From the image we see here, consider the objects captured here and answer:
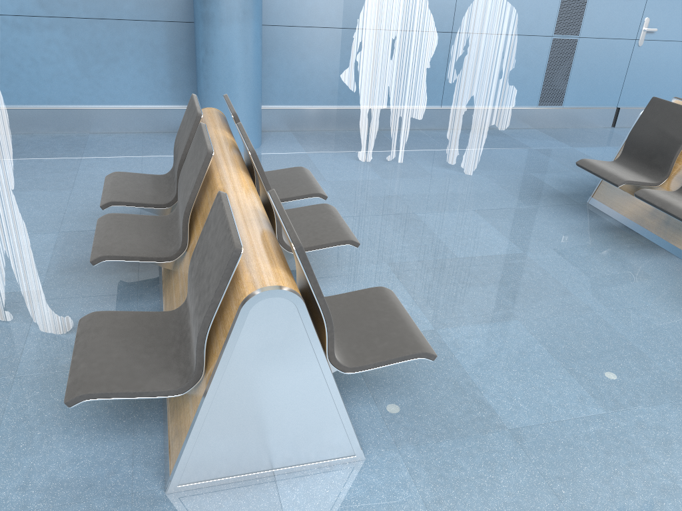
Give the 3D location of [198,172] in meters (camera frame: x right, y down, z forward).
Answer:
(-0.64, -0.37, 2.65)

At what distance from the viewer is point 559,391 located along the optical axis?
269cm

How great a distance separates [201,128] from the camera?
293 centimetres

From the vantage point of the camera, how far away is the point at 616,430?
2.49 metres

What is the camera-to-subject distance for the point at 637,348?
3040 millimetres

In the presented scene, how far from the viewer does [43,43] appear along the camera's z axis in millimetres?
5259

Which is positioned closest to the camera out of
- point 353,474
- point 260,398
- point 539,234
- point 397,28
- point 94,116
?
point 260,398

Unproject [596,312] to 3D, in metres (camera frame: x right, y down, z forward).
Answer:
(1.44, 0.32, 3.34)

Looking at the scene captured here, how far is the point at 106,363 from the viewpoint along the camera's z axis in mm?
2020

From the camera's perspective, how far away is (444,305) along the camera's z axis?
130 inches

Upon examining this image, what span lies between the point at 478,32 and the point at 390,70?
784 mm

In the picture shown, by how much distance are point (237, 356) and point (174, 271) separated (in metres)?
1.23

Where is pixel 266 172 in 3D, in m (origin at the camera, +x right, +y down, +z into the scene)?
(-0.50, -0.55, 3.90)

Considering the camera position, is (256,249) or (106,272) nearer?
(256,249)

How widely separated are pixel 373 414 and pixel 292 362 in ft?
2.23

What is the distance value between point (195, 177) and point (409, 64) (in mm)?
3028

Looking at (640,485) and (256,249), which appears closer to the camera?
(256,249)

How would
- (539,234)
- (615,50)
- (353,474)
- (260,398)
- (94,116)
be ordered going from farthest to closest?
1. (615,50)
2. (94,116)
3. (539,234)
4. (353,474)
5. (260,398)

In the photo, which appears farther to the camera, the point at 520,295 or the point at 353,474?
the point at 520,295

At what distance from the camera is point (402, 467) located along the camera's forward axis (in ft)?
7.31

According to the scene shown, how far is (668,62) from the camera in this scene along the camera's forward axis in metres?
7.17

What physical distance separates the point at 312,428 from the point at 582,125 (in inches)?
249

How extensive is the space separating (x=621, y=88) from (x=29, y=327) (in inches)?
273
